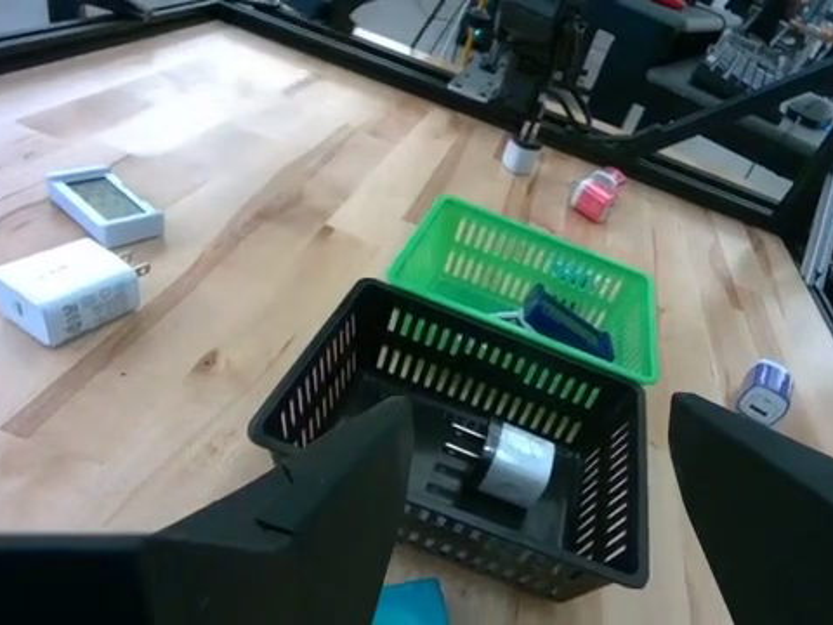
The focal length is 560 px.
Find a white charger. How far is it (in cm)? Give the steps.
Pixel: (65, 289)
Edge pixels: (58, 246), (86, 330)
Apparent size = √((86 - 58)² + (330 - 246)²) = 89 px
Actual size ≈ 4.3 cm
Depth = focal length · actual size / apparent size = 560 · 4.3 / 89 = 27.1 cm
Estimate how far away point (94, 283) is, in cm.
26.0
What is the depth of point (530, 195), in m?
0.55
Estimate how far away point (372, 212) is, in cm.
43.5
